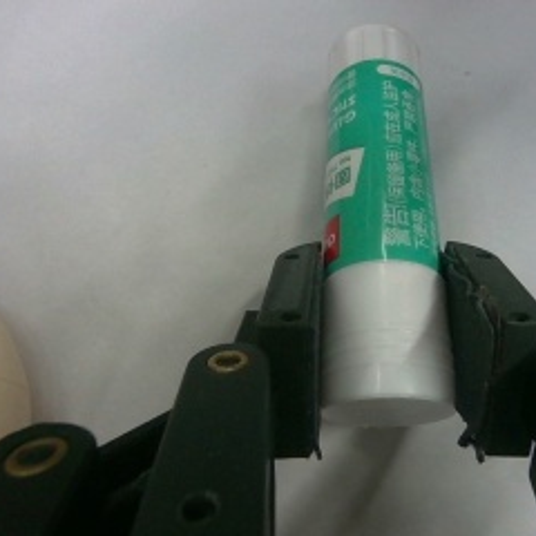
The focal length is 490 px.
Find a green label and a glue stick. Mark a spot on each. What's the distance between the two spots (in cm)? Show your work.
Green label: pixel (378, 179), depth ≈ 8.9 cm
Glue stick: pixel (385, 342), depth ≈ 7.6 cm
Offset in the image plane ≈ 2.8 cm
Depth offset = 8.9 - 7.6 = 1.3 cm
Straight-line distance = √(offset in the image plane² + depth offset²) = √(2.8² + 1.3²) = 3.1 cm
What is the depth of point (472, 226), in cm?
13.7
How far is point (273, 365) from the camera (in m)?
0.07
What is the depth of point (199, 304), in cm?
12.5
